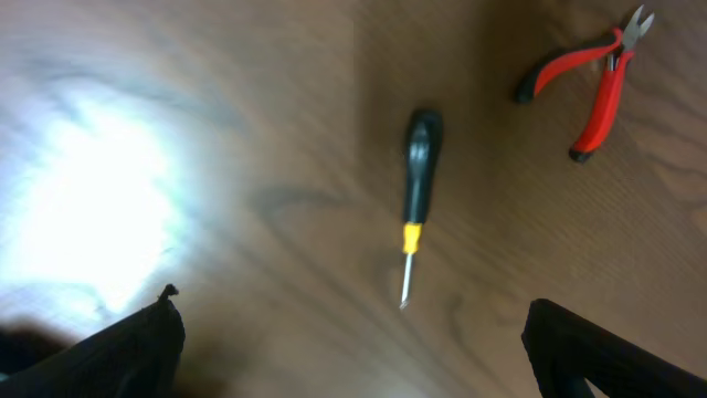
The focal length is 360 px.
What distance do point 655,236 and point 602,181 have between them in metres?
0.085

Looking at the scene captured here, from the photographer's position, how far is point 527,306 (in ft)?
0.995

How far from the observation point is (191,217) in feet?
0.750

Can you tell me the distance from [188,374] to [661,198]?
1.319 ft

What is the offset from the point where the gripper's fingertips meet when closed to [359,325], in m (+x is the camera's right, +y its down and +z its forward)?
(0.007, 0.064, 0.182)

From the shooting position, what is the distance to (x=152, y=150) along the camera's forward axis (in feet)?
0.698

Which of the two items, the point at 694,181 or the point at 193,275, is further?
the point at 694,181

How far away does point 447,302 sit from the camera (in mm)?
286

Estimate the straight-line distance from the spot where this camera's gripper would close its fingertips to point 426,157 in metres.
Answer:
0.157

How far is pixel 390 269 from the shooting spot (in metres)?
0.267

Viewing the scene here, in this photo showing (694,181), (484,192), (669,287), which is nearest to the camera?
(484,192)

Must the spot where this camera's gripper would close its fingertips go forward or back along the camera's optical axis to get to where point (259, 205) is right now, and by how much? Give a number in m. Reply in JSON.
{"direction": "forward", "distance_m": 0.140}

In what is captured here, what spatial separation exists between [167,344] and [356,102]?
176 mm

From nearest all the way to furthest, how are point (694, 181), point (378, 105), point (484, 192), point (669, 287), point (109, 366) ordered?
1. point (109, 366)
2. point (378, 105)
3. point (484, 192)
4. point (694, 181)
5. point (669, 287)

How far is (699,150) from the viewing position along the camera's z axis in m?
0.290

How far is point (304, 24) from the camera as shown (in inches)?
8.21

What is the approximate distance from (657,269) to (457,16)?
29.2 centimetres

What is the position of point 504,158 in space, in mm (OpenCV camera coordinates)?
(111, -28, 258)

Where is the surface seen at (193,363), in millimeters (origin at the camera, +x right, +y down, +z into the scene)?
(-114, 121, 260)

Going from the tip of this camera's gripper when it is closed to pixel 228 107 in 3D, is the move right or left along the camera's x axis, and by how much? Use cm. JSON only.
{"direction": "left", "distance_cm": 7.3}

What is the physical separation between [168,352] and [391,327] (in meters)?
0.219

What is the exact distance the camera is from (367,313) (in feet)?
0.902

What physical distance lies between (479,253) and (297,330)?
15.1 centimetres

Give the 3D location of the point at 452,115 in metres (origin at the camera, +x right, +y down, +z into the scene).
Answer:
(0.069, -0.055, 0.242)

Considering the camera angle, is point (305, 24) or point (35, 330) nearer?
point (305, 24)

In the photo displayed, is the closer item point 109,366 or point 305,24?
point 109,366

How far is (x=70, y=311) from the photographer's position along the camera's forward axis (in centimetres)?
23.2
